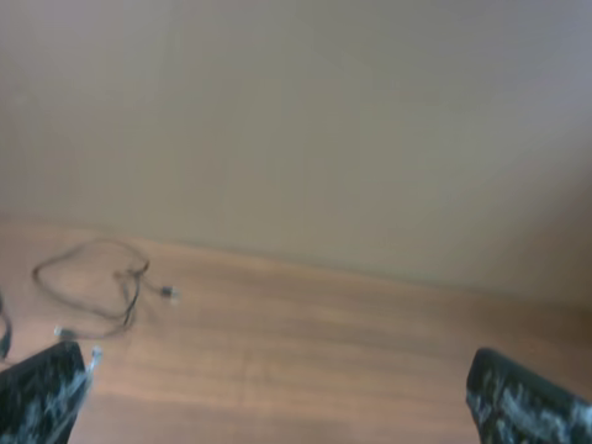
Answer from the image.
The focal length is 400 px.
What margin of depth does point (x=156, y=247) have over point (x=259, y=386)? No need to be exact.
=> About 24 cm.
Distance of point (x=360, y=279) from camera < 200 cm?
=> Yes.
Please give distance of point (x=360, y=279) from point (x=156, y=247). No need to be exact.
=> About 43 cm.
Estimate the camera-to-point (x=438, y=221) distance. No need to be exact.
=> About 87 cm.
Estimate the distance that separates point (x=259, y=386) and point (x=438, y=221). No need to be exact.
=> About 53 cm.
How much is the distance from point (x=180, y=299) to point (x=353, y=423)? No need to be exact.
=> About 33 cm.
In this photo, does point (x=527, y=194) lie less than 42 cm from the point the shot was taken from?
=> No.
